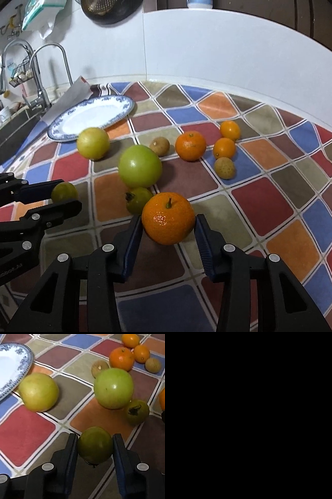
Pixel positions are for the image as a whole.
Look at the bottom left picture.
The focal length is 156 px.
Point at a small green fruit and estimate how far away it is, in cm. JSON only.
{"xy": [95, 444], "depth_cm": 10.2}
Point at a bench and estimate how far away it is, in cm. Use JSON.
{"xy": [16, 437], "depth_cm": 16.6}
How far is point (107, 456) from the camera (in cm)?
10.5
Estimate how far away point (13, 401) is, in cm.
20.4
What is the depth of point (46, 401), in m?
0.176
